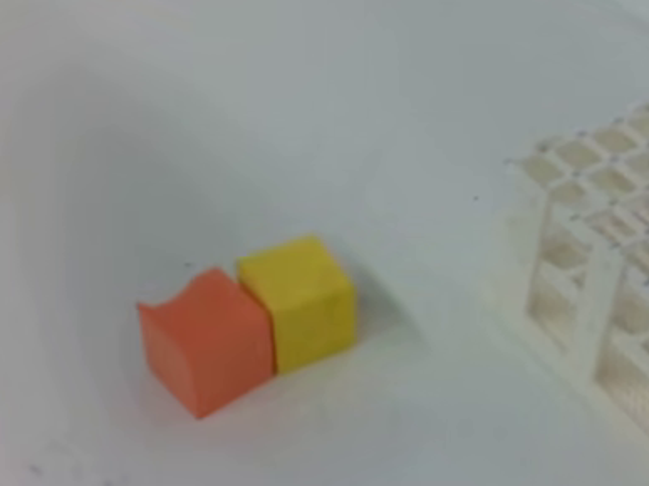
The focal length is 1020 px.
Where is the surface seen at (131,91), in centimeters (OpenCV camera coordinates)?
(-10.0, -7.9, 54.9)

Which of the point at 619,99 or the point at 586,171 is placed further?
the point at 619,99

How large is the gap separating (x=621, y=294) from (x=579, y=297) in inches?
0.88

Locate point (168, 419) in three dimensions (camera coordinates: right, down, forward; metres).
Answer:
(-0.058, 0.066, 0.381)

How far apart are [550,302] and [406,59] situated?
223 millimetres

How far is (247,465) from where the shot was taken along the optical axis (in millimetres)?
364

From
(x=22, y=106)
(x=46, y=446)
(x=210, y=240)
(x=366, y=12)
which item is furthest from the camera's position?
(x=366, y=12)

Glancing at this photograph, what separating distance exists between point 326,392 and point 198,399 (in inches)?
1.94

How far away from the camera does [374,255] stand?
1.479 ft

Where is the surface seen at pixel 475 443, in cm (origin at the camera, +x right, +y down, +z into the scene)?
(5.6, 7.4, 37.0)

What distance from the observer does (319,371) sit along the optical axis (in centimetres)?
39.9

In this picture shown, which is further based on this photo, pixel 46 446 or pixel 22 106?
pixel 22 106

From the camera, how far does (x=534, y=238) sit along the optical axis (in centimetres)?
38.4

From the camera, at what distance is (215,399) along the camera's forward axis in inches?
14.96

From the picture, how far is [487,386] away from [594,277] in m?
0.065

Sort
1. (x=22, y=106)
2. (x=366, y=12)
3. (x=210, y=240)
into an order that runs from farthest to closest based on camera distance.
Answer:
(x=366, y=12), (x=22, y=106), (x=210, y=240)

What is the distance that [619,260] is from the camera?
34.2 cm

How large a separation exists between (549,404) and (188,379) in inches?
5.38

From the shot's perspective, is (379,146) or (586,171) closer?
(586,171)

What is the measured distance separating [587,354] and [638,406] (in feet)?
0.086

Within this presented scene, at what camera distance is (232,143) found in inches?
20.24

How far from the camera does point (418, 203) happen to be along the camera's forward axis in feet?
1.571

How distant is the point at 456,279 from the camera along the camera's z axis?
1.439ft
